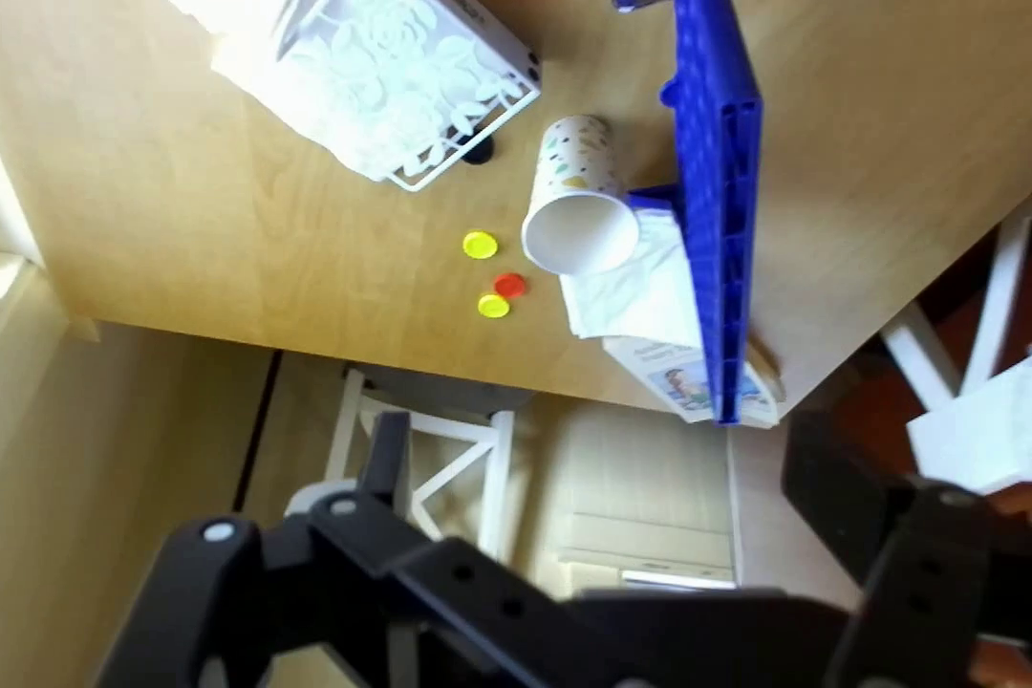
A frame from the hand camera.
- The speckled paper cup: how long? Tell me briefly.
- The longest visible dimension of the speckled paper cup is 12.6 cm.
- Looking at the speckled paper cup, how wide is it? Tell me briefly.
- The real width of the speckled paper cup is roughly 7.3 cm.
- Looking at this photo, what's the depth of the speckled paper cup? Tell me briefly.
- In this image, the depth of the speckled paper cup is roughly 53.1 cm.
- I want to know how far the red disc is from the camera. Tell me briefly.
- Measured from the camera, the red disc is 74.4 cm away.
